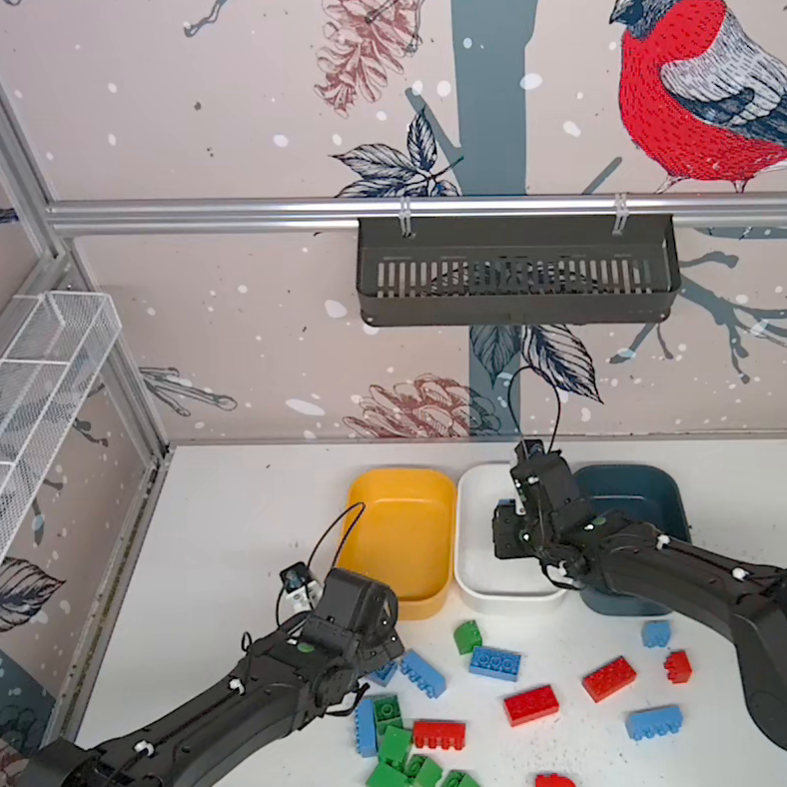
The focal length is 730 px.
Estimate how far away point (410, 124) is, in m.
0.896
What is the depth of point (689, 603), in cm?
63.3
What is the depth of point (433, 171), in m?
0.941
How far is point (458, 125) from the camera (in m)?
0.904
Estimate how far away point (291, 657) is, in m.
0.636
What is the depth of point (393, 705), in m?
0.891
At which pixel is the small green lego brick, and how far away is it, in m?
(467, 635), 0.974 m
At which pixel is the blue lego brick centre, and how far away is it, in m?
(486, 661), 0.949 m
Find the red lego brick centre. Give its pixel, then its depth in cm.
(677, 663), 94.0 cm
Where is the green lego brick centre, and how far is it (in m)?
(394, 743), 0.877 m
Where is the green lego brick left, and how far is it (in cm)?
(390, 786), 85.0 cm
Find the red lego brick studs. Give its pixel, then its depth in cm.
(426, 733), 88.4 cm
